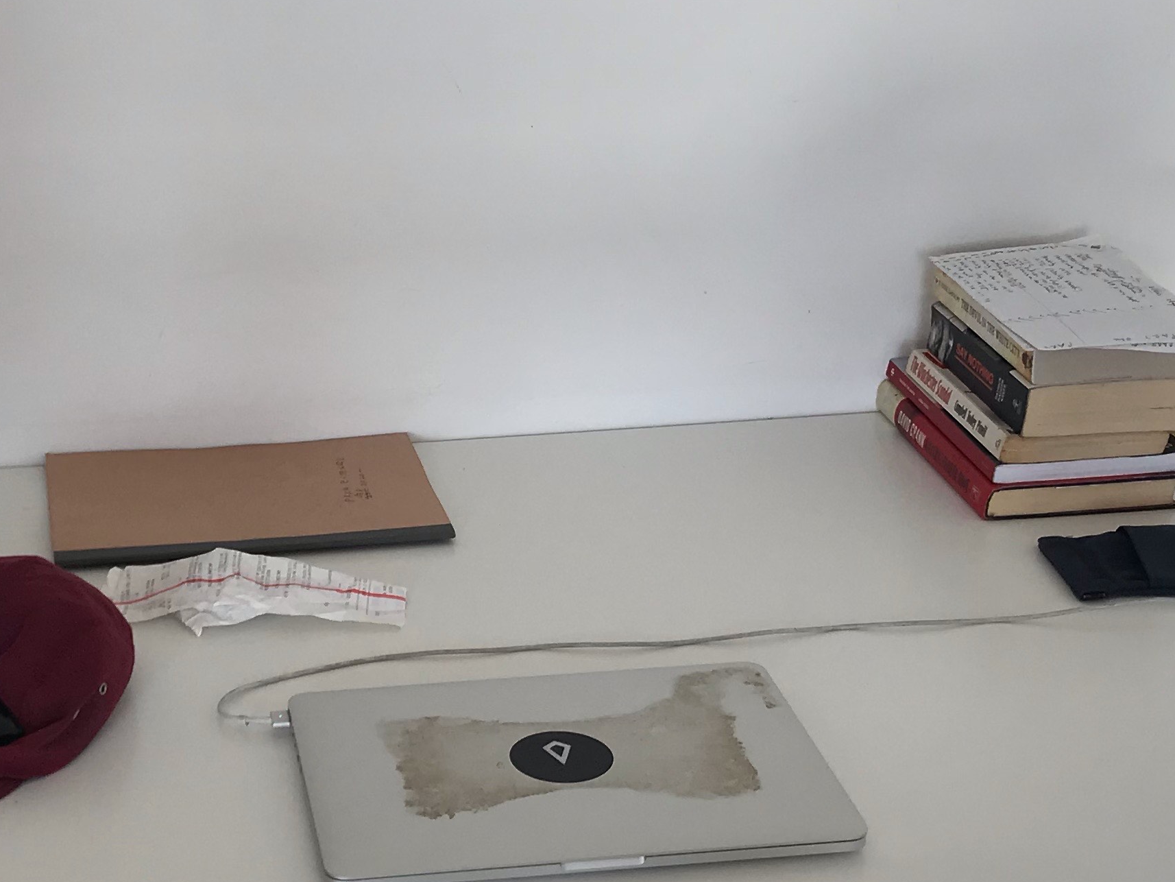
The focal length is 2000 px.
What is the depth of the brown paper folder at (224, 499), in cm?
161.7
